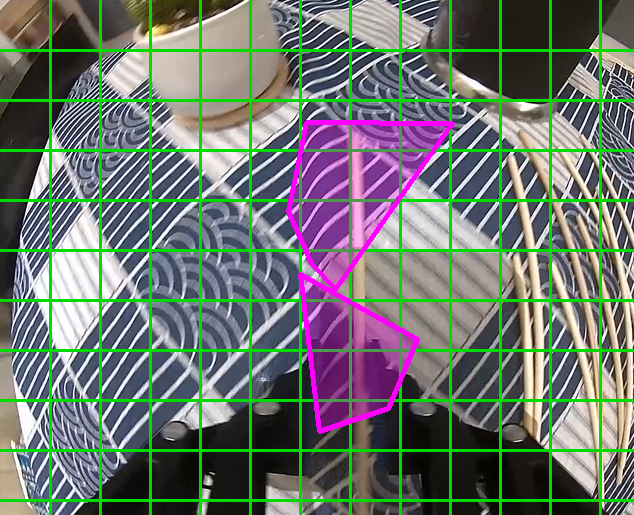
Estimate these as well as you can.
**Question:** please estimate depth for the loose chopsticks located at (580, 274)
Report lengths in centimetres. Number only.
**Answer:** 13.5

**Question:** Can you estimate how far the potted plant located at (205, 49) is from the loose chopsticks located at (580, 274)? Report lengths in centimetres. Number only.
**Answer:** 25.0

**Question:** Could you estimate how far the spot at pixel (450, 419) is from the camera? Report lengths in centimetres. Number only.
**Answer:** 6.8

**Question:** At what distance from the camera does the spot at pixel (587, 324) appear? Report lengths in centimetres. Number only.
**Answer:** 12.7

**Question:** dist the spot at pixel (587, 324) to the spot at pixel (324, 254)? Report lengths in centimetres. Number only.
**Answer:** 16.9

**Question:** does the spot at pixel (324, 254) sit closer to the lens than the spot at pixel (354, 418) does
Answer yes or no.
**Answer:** no

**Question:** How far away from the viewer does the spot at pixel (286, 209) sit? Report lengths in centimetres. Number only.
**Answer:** 15.9

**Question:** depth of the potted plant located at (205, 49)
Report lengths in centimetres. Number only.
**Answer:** 12.4

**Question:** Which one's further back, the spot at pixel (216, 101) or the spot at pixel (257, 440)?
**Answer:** spot at pixel (216, 101)

